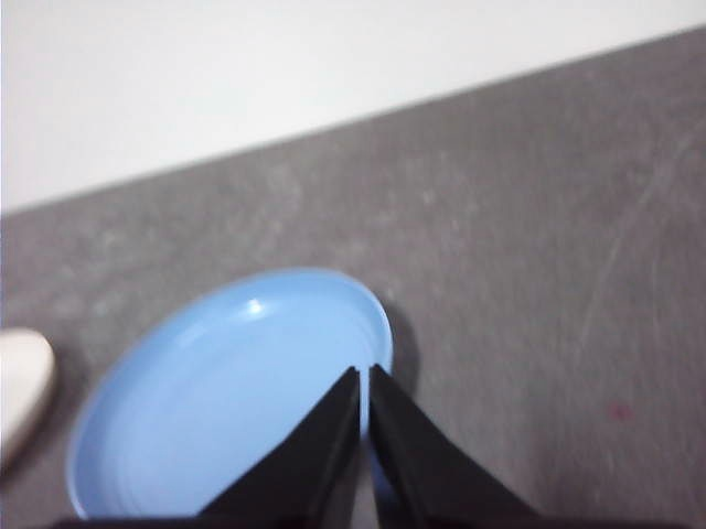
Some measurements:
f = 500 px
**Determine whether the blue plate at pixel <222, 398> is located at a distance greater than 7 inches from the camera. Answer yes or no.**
yes

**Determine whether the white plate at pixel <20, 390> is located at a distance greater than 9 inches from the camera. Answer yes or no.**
yes

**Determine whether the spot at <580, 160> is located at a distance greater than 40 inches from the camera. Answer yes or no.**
no

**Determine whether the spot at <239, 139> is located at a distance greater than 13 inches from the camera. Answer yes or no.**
yes

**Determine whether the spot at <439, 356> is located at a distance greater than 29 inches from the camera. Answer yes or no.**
no

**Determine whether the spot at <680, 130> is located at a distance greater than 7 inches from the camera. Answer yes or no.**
yes

